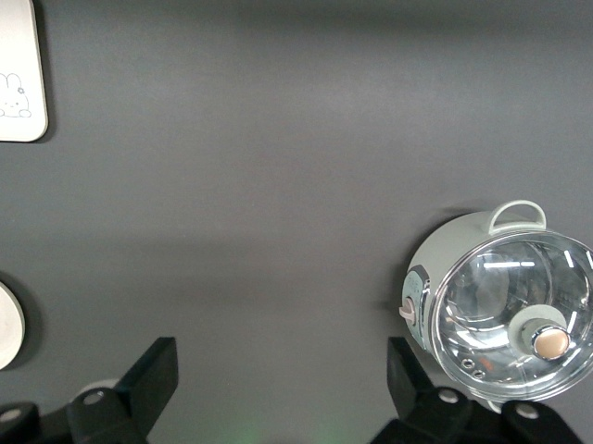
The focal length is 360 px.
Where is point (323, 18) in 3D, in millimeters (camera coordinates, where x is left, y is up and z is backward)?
(-36, 295, -511)

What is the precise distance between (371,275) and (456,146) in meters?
0.24

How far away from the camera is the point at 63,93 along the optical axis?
0.54 meters

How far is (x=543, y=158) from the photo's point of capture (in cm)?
55.1

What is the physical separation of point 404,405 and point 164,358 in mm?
91

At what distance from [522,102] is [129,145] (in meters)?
0.60

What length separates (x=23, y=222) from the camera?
0.58m

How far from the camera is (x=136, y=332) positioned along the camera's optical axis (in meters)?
0.62

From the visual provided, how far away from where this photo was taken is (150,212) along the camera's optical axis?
57.5 centimetres

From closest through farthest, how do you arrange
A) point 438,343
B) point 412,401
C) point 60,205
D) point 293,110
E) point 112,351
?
point 412,401, point 438,343, point 293,110, point 60,205, point 112,351

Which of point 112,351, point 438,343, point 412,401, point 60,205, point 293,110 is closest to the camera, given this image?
point 412,401

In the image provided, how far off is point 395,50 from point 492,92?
0.16m

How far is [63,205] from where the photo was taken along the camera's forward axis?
574 millimetres

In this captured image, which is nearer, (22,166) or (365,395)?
(22,166)

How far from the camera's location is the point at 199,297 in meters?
0.61

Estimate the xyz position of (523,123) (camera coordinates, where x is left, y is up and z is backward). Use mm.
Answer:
(-342, 152, -539)

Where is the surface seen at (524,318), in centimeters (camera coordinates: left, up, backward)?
(-27.7, -11.7, -43.5)

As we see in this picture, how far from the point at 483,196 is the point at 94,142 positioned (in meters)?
0.61

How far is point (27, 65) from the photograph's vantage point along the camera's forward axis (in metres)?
0.53

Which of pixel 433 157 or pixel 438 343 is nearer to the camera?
pixel 438 343

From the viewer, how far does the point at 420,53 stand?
51.9cm

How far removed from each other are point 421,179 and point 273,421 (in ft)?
1.66
